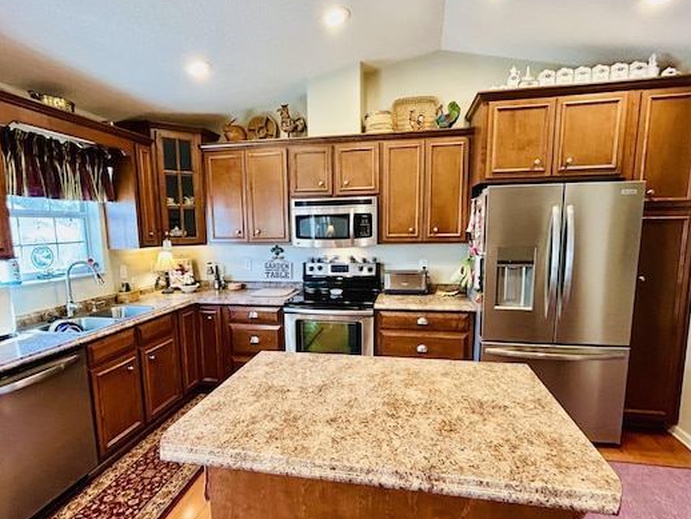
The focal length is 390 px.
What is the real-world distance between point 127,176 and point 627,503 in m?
3.93

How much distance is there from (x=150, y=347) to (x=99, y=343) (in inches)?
19.0

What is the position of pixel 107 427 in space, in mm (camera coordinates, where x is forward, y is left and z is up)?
(2300, 1472, -1041)

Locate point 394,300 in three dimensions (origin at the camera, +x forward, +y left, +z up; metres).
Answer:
(3.15, -0.39, -0.34)

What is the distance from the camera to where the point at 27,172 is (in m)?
2.42

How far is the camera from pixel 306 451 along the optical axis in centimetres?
95

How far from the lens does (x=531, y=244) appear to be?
254cm

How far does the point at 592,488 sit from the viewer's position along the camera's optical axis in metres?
0.82

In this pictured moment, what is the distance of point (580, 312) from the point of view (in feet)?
8.32

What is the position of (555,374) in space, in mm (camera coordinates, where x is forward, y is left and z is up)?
(2593, -1387, -766)

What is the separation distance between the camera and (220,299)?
3283 millimetres

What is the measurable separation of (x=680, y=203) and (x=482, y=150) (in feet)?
4.19

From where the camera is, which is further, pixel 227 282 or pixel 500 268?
pixel 227 282

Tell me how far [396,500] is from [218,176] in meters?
3.14

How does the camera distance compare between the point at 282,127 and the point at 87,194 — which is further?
the point at 282,127

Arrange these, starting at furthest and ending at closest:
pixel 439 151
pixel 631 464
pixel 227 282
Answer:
pixel 227 282
pixel 439 151
pixel 631 464

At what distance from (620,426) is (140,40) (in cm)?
394

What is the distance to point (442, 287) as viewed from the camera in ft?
11.5

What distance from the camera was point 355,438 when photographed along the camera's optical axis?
101 cm

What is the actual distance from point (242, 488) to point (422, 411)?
1.90 ft

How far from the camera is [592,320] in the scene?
100.0 inches

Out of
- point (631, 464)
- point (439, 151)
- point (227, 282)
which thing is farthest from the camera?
point (227, 282)
